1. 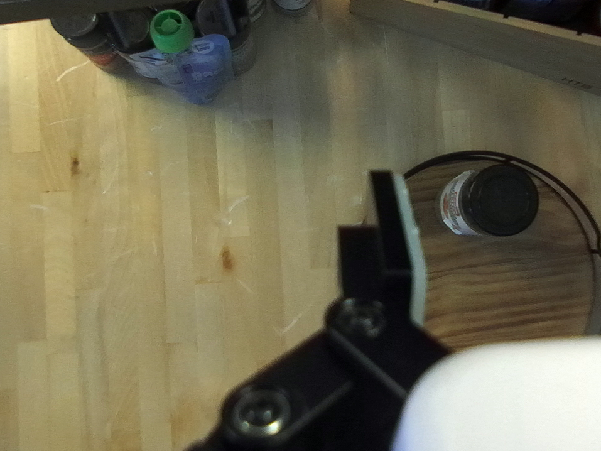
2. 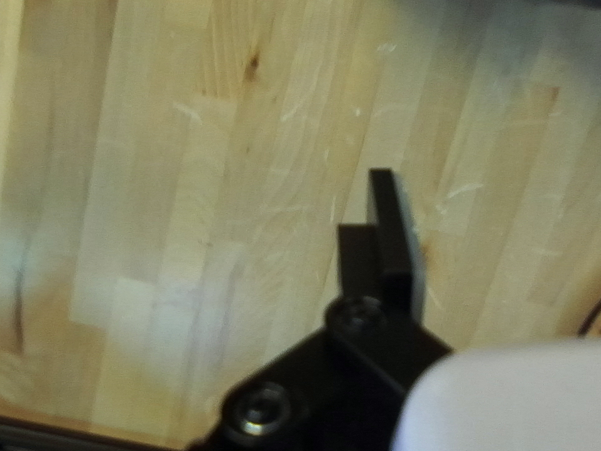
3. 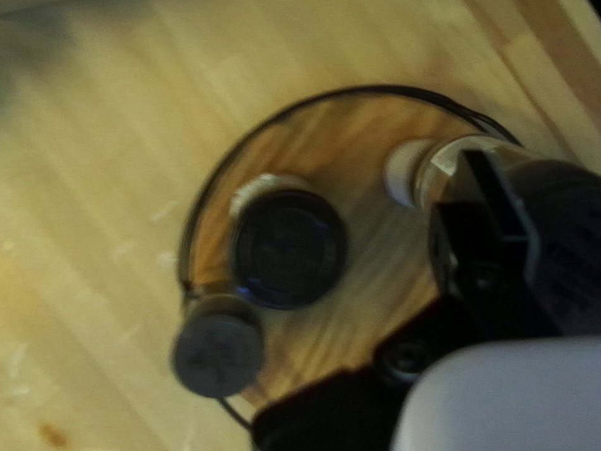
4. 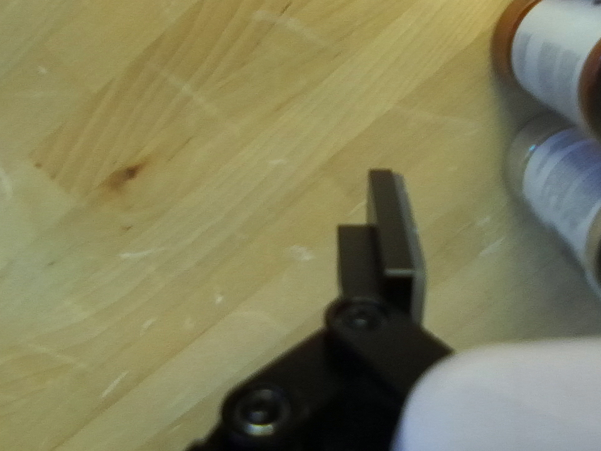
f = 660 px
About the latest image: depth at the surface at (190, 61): 26.5cm
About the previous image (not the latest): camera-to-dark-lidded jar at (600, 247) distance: 15.4cm
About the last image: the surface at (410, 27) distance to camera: 26.5cm
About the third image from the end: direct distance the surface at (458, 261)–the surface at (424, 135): 9.3cm
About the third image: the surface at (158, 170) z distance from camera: 43.2cm
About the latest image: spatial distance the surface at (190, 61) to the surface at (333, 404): 19.6cm
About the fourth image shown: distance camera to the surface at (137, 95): 26.9cm
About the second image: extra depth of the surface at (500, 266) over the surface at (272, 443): 36.1cm
